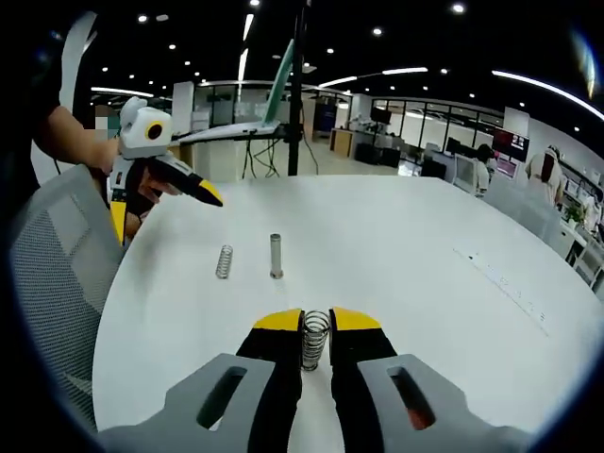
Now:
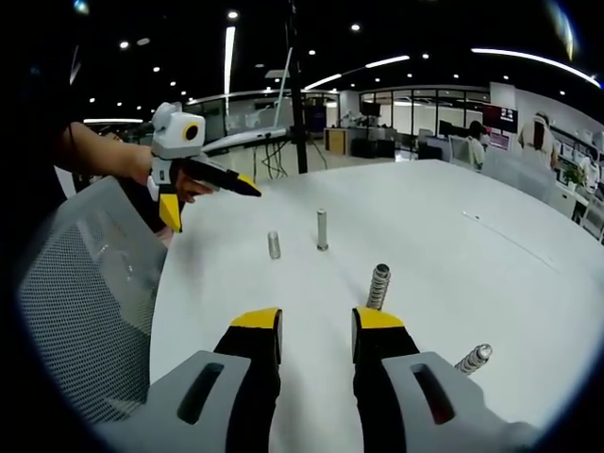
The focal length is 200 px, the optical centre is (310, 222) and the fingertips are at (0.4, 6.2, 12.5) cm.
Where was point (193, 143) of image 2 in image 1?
[157, 143]
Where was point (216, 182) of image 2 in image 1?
[178, 186]
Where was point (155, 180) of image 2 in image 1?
[111, 183]
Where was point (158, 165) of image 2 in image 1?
[118, 165]
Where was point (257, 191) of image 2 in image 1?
[218, 200]
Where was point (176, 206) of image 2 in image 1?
[123, 215]
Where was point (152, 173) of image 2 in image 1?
[111, 174]
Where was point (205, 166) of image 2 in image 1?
[169, 167]
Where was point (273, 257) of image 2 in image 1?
[219, 276]
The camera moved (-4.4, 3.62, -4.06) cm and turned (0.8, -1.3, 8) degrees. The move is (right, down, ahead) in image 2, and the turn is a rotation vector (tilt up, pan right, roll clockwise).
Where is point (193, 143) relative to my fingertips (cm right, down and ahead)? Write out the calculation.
Same point in image 1: (157, 143)
Lens distortion: too large to triangulate
Depth by eye ≈ 23.7 cm
Right of the camera ≈ -16.7 cm
Down from the camera ≈ -11.3 cm
Offset = (right, down, depth) − fingertips = (-16.7, -11.3, 23.7) − (0.4, 6.2, 12.5) = (-17.1, -17.5, 11.2) cm
Between the fingers? no
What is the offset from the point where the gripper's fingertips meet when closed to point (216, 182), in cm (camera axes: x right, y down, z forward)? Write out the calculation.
Same point in image 1: (178, 186)
Lens distortion: too large to triangulate
Depth by eye ≈ 28.6 cm
Right of the camera ≈ -14.7 cm
Down from the camera ≈ -6.3 cm
Offset = (right, down, depth) − fingertips = (-14.7, -6.3, 28.6) − (0.4, 6.2, 12.5) = (-15.1, -12.5, 16.1) cm
Between the fingers? no
